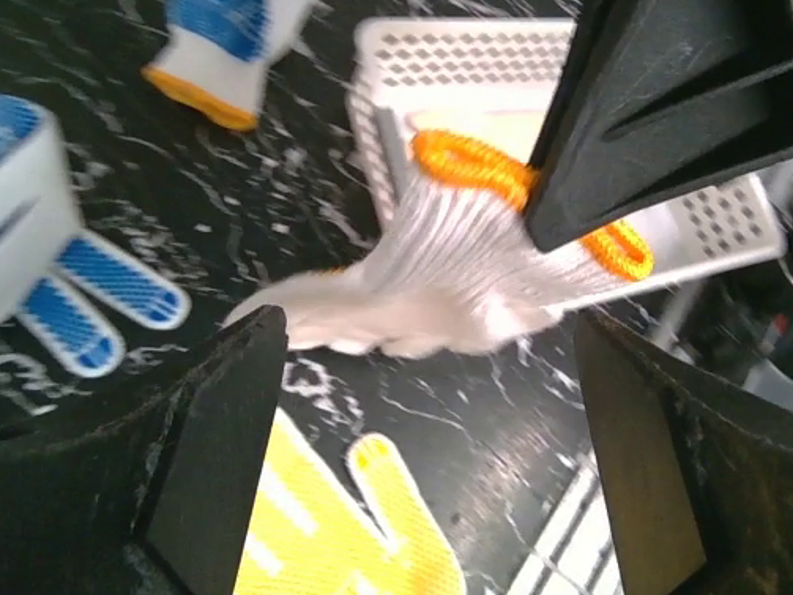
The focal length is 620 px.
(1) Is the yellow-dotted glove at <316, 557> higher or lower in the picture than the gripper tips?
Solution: lower
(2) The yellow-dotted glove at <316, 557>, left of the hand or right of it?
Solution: left
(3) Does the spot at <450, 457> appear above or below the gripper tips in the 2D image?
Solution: below
